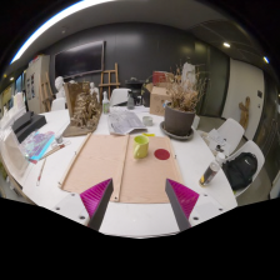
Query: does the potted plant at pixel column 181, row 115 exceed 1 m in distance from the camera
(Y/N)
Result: N
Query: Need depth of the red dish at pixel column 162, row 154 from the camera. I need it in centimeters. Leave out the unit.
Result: 60.7
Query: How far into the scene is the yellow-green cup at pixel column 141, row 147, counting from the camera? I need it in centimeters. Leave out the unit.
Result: 52.8
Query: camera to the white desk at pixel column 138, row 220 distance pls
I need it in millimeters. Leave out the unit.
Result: 310
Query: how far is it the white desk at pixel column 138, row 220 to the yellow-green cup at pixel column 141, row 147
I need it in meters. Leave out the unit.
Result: 0.335
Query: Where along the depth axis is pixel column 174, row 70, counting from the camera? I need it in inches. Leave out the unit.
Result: 90.8
